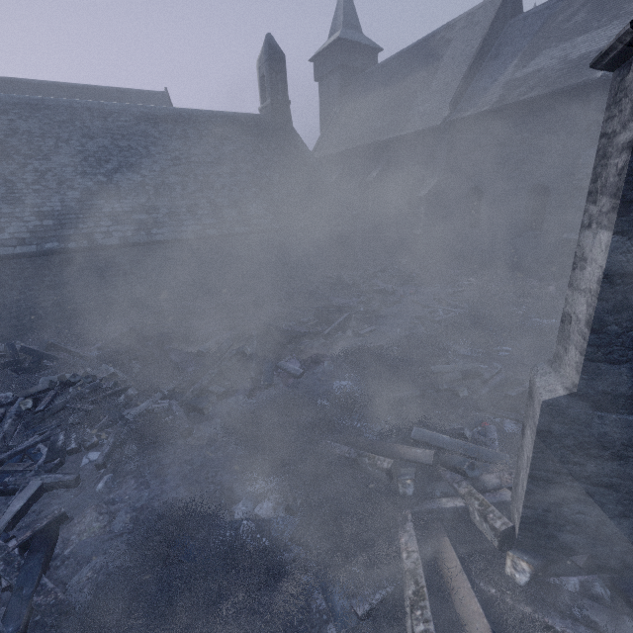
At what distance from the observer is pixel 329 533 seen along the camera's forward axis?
365 cm

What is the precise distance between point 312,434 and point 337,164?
893 inches

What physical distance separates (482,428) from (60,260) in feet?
45.4

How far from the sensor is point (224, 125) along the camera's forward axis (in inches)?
695

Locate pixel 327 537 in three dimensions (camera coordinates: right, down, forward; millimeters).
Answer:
(132, 2556, 3660)

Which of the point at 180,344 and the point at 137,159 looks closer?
the point at 180,344

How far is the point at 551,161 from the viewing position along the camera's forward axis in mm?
12523

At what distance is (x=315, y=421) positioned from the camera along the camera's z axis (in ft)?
17.2

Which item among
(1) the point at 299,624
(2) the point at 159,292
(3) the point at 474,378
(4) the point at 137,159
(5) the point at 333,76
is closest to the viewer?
(1) the point at 299,624

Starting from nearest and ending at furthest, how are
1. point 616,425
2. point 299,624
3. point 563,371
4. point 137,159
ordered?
1. point 616,425
2. point 563,371
3. point 299,624
4. point 137,159

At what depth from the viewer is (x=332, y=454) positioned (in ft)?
15.8

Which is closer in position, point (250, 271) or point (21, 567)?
point (21, 567)

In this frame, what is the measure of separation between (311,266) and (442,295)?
673 cm

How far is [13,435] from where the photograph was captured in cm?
573

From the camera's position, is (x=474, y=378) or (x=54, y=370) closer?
(x=474, y=378)

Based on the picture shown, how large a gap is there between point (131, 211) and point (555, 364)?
14.6 meters

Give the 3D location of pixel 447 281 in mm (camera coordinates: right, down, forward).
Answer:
(6004, -1609, 14500)

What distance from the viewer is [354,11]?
25.3 metres

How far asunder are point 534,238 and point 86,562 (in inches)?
663

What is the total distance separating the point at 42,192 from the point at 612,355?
16.5 meters

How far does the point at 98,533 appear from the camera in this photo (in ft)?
13.5

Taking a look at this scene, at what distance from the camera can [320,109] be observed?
27.9 m

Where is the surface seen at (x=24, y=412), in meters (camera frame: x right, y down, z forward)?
(-5.68, 1.88, 6.16)
